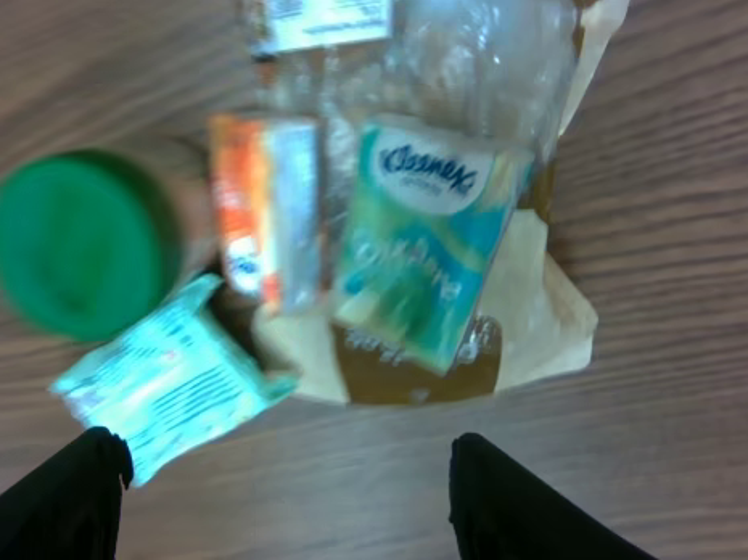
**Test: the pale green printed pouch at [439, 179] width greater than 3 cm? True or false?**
True

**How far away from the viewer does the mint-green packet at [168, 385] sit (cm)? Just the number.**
26.1

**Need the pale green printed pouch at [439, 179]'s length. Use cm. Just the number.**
7.5

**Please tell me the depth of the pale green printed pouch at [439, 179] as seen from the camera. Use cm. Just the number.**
15.5

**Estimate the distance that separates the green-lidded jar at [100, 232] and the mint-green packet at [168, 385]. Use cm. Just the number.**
11.4

